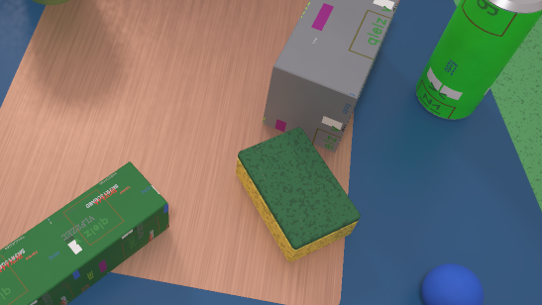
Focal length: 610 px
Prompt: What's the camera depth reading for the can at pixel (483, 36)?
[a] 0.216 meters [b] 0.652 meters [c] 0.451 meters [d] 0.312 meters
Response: [c] 0.451 meters

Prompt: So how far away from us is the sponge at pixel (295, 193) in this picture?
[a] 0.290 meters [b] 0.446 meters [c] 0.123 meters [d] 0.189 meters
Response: [b] 0.446 meters

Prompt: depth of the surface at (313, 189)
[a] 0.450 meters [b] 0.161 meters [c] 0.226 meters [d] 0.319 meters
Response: [a] 0.450 meters

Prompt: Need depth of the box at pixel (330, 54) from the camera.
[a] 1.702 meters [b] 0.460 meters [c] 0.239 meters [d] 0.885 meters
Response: [b] 0.460 meters

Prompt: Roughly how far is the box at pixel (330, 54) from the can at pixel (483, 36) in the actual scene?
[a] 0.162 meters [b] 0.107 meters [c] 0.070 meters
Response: [b] 0.107 meters

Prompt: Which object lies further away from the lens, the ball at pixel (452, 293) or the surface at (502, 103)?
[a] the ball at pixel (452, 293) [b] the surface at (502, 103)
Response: [b] the surface at (502, 103)

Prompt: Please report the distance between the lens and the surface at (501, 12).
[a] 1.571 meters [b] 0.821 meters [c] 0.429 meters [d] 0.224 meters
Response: [c] 0.429 meters

